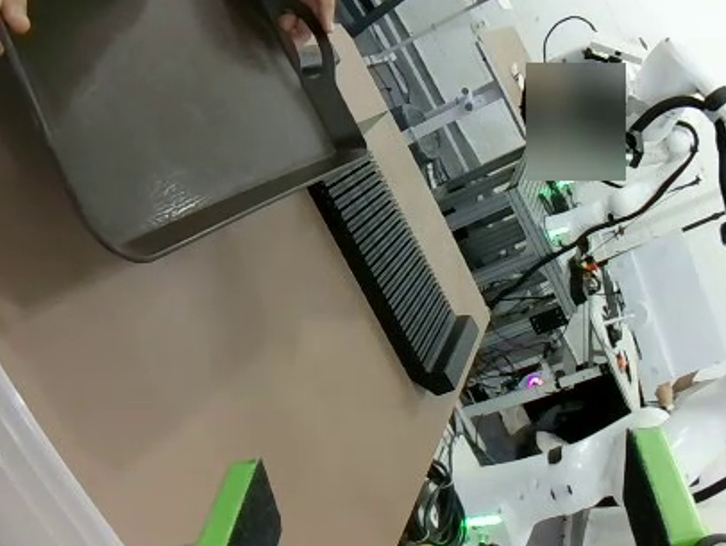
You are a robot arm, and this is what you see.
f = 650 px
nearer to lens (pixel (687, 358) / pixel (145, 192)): Pixel (145, 192).
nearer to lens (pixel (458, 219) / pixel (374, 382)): Pixel (374, 382).
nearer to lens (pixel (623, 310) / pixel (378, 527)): Pixel (378, 527).
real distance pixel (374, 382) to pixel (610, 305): 7 ft.
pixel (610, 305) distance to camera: 9 ft.
